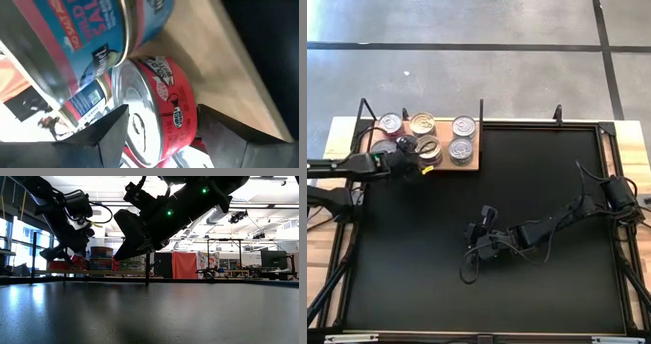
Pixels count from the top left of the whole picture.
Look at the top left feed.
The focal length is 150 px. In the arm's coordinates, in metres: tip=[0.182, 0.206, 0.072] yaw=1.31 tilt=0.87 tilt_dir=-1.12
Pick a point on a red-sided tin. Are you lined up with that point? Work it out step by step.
Red-sided tin: at (170, 105)
Going straight down, the gripper lands at: (164, 111)
Error right in the picture ≈ 0.004 m
Error up in the picture ≈ 0.015 m
Picture right, in the arm's axes = (cos(yaw), sin(yaw)) = (cos(1.31), sin(1.31)) = (0.258, 0.966)
Picture up, in the arm's axes = (-sin(yaw), cos(yaw)) = (-0.966, 0.258)
Move = error right × picture right + error up × picture up = 0.004 × (0.258, 0.966) + 0.015 × (-0.966, 0.258) = (-0.013, 0.008) m
Goal = tip + move = (0.182, 0.206) + (-0.013, 0.008) = (0.169, 0.214) m
Length of the move = √((-0.013)² + 0.008²) = 0.015 m
Lined up (within 0.02 m)? 0.015 < 0.02, so yes
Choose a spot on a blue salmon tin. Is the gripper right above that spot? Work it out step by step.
Blue salmon tin: at (107, 28)
Going straight down, the gripper lands at: (164, 111)
Error right in the picture ≈ -0.024 m
Error up in the picture ≈ 0.062 m
Picture right, in the arm's axes = (cos(yaw), sin(yaw)) = (cos(1.31), sin(1.31)) = (0.258, 0.966)
Picture up, in the arm's axes = (-sin(yaw), cos(yaw)) = (-0.966, 0.258)
Move = error right × picture right + error up × picture up = -0.024 × (0.258, 0.966) + 0.062 × (-0.966, 0.258) = (-0.066, -0.007) m
Goal = tip + move = (0.182, 0.206) + (-0.066, -0.007) = (0.116, 0.199) m
Length of the move = √((-0.066)² + (-0.007)²) = 0.066 m
Lined up (within 0.02 m)? 0.066 ≥ 0.02, so no
